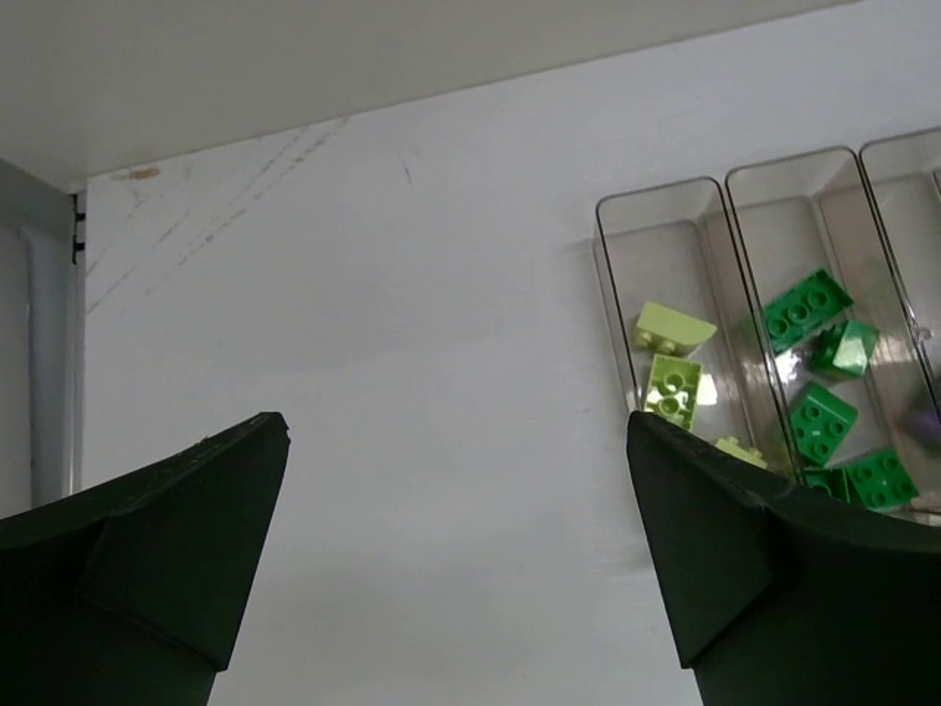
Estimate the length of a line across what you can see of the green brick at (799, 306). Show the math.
Real size ≈ 3.2 cm
Edges: (788, 289), (815, 330)
Size in pixels = sqrt((815 - 788)^2 + (330 - 289)^2) = 49 px
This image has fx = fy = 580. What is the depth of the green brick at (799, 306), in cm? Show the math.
Distance = focal length * real size / size in pixels = 580 * 3.2 / 49 = 37.9 cm
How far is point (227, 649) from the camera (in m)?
0.12
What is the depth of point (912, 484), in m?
0.34
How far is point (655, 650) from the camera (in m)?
0.36
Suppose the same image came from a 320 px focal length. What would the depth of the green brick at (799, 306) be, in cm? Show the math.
Distance = focal length * real size / size in pixels = 320 * 3.2 / 49 = 20.9 cm
